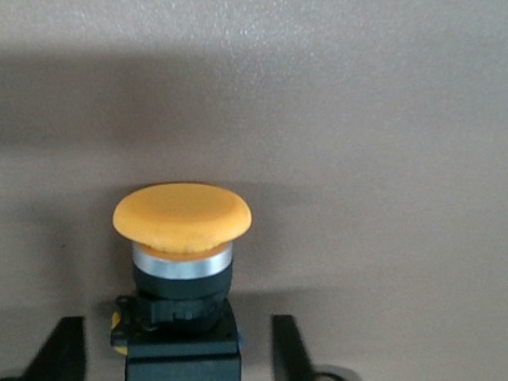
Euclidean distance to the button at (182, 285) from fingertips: 1.7in
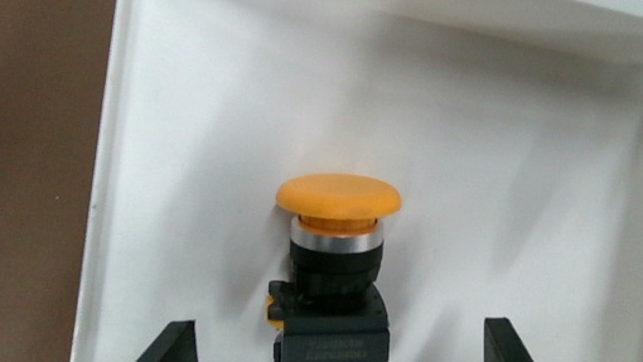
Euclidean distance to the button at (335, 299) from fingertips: 0.8in
